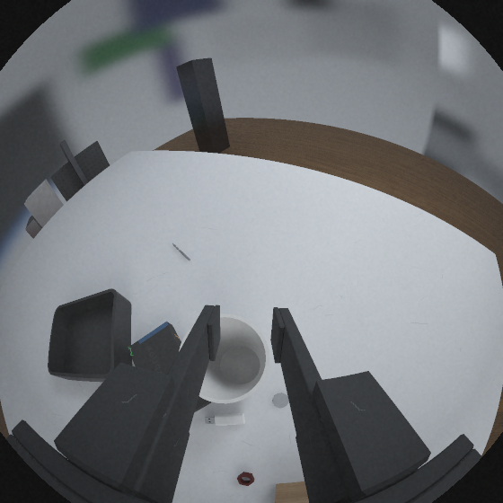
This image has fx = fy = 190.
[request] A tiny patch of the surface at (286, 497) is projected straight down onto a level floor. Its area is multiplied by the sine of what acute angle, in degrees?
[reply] 1
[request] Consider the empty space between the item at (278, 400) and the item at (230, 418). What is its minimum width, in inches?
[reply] 1.3
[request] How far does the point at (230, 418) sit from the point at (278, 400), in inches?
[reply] 2.2
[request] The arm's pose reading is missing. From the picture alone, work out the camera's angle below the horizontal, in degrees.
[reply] 51
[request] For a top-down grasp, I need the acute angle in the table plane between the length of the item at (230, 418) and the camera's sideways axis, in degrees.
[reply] 9
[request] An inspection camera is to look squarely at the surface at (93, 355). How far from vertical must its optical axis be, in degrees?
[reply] 0
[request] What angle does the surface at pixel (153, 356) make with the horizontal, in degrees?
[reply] 0
